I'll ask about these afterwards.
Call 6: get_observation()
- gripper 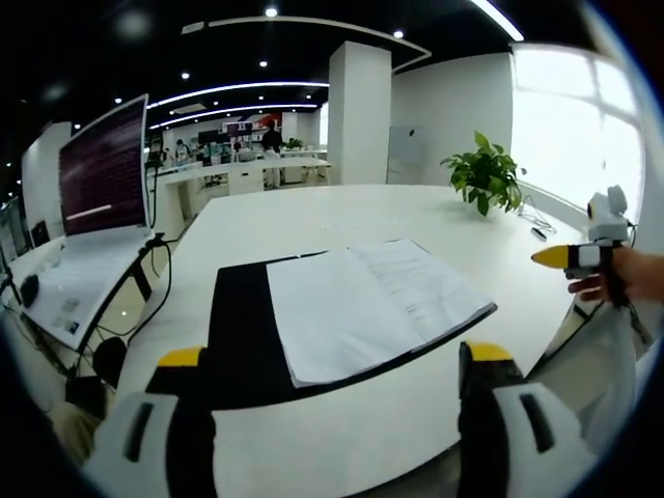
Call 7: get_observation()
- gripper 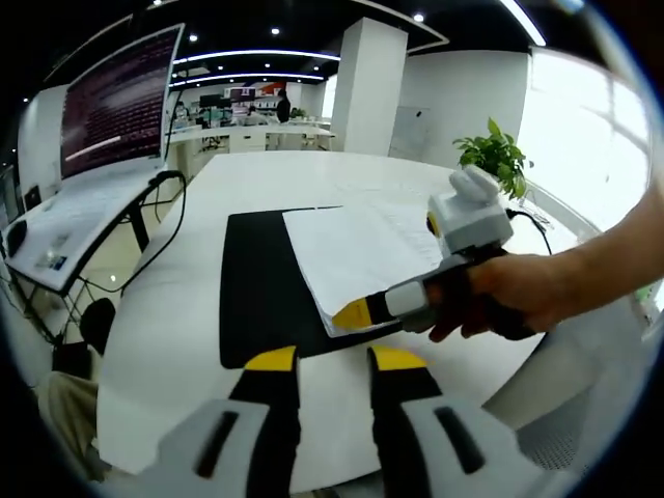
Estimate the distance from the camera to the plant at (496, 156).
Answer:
It's about 709 millimetres away.
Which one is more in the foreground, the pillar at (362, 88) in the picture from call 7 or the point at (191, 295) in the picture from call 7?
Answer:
The point at (191, 295) in the picture from call 7, by the look of it.
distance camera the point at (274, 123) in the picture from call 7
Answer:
Looks like 2848 millimetres.
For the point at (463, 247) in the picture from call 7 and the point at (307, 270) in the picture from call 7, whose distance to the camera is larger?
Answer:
The point at (307, 270) in the picture from call 7 lies farther out.
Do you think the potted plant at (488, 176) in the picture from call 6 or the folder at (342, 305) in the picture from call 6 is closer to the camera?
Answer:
It's the folder.
